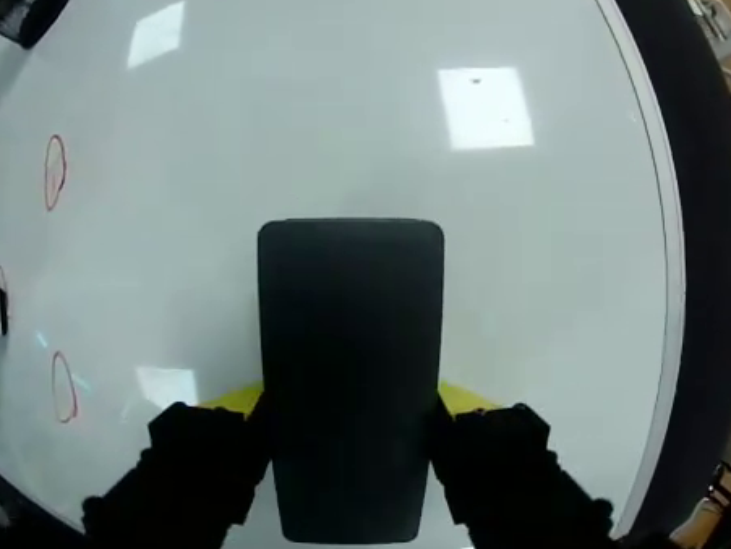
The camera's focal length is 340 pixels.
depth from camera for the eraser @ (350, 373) Its depth is about 8.5 cm.
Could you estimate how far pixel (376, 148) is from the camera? 12.5 cm.
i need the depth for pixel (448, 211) About 12.6 cm.
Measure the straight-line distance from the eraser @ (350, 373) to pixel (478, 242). Around 7.3 cm.
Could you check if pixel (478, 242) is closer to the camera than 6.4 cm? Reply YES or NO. NO
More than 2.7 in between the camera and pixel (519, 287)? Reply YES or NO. YES
